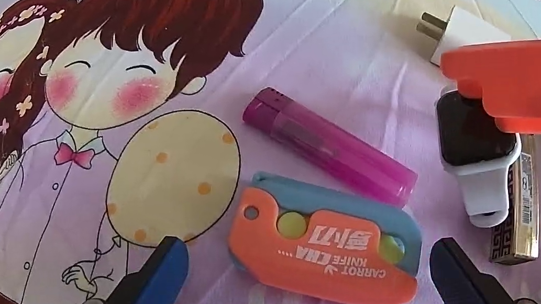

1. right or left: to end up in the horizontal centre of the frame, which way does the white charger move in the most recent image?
left
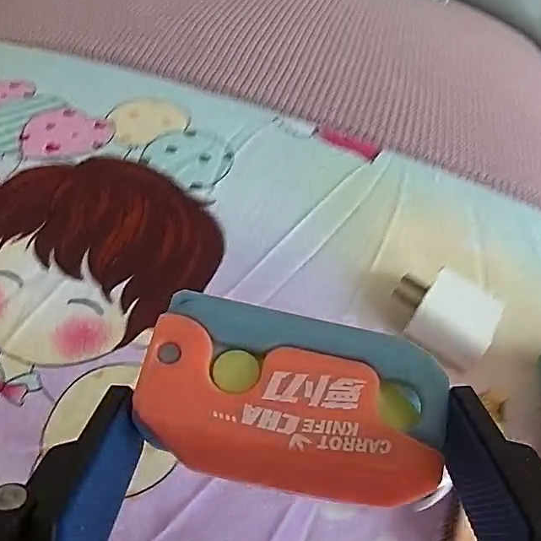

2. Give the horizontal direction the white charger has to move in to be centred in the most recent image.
left
